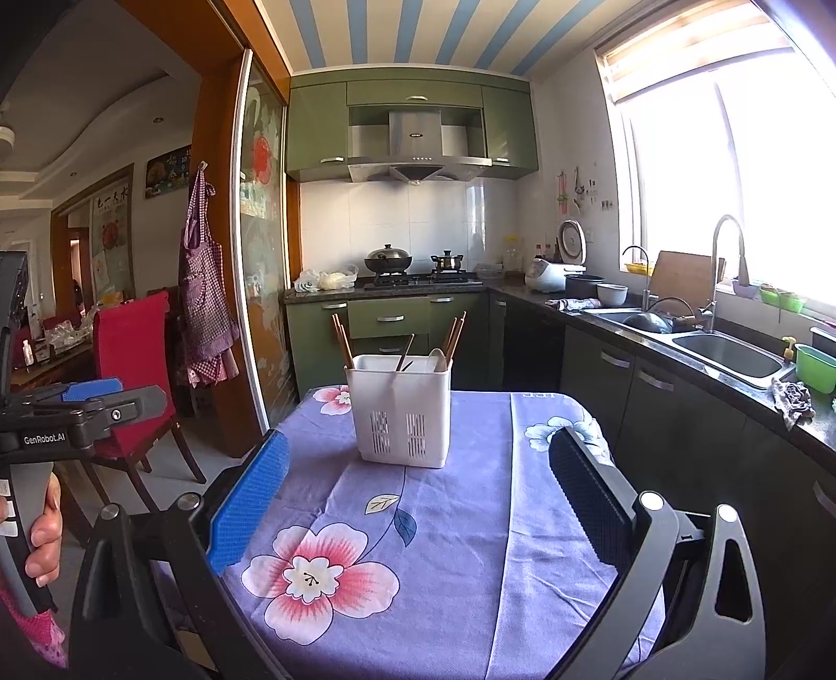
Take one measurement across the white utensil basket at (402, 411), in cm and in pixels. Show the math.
Actual span: about 14.0 cm
Edges: (352, 415), (450, 407)
Span in pixels = sqrt((450 - 352)^2 + (415 - 407)^2) = 98 px
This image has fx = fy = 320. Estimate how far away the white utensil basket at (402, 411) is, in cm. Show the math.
Depth = focal length * actual span / span in pixels = 320 * 14.0 / 98 = 45.7 cm
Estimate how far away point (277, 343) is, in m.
1.746
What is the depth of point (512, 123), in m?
1.808
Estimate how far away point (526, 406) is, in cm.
61.6
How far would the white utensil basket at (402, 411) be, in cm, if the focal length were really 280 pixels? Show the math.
Depth = focal length * actual span / span in pixels = 280 * 14.0 / 98 = 40.0 cm
